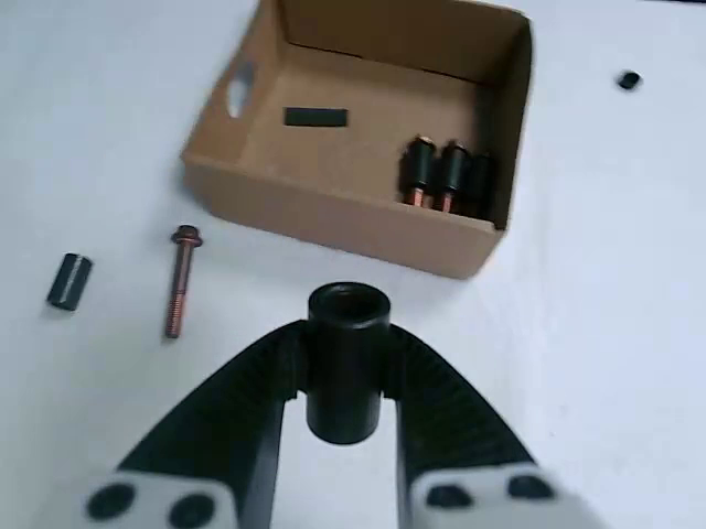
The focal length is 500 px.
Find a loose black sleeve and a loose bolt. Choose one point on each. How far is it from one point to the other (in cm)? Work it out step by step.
Loose black sleeve: pixel (70, 281), depth ≈ 31.1 cm
Loose bolt: pixel (182, 281), depth ≈ 31.6 cm
Difference in the image plane ≈ 6.8 cm
Depth difference = 31.6 - 31.1 = 0.5 cm
Straight-line distance = √(difference in the image plane² + depth difference²) = √(6.8² + 0.5²) = 6.8 cm
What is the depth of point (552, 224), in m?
0.364
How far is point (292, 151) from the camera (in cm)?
38.0
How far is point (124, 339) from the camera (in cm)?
30.7
